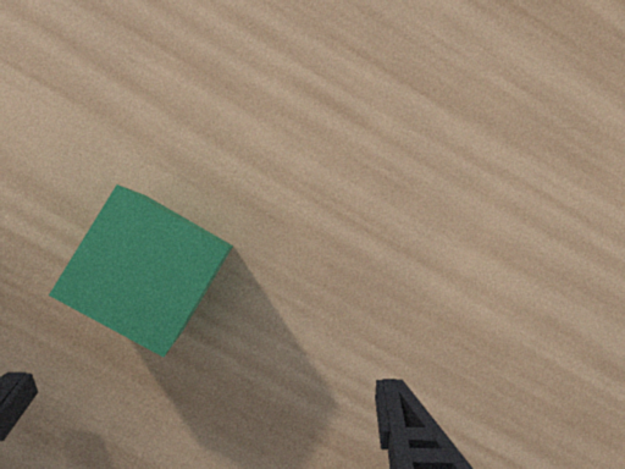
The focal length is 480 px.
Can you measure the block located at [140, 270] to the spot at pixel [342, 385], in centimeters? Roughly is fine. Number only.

7

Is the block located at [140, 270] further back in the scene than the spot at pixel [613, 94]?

no

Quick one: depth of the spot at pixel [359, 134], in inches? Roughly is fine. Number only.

6

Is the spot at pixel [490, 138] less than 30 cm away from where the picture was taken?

yes

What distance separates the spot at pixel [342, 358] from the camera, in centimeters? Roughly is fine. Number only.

14

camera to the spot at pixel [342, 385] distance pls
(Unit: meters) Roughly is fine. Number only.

0.14

